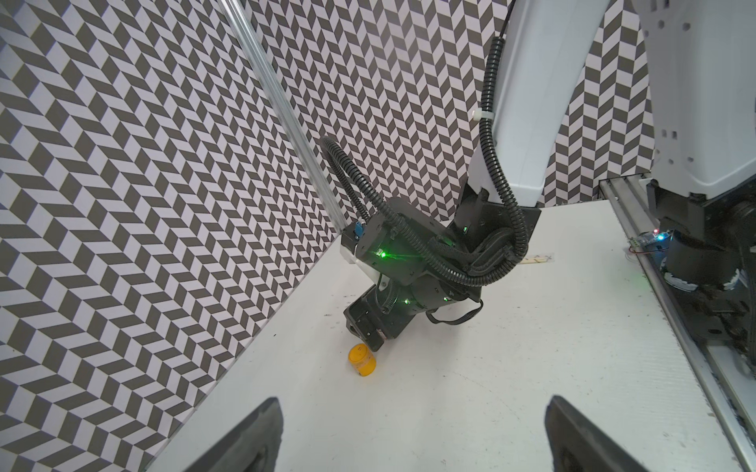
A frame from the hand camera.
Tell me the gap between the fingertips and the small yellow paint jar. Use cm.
31.1 cm

